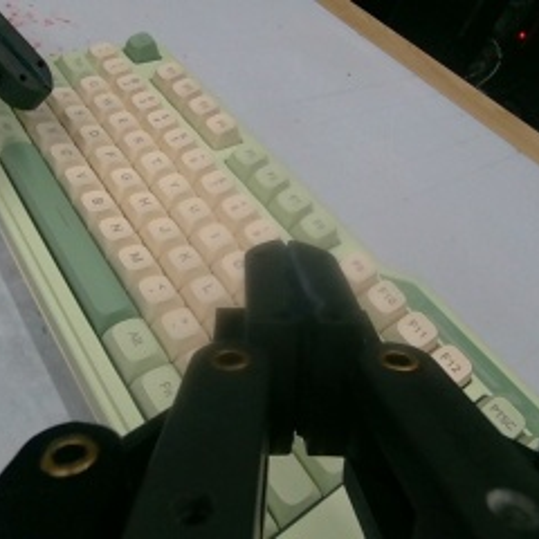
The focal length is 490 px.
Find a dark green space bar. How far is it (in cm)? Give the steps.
Pixel: (102, 297)
Edge pixels: (47, 244), (82, 224)
Size in the image = sqrt((82 - 47)**2 + (244 - 224)**2) = 40 px
Actual size ~ 1.7 cm
Depth = focal length * actual size / size in the image = 490 * 1.7 / 40 = 20.8 cm
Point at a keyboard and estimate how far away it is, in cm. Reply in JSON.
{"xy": [135, 187], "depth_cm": 23.7}
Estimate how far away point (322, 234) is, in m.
0.231
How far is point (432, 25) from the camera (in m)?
1.608
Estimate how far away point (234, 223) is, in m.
0.231
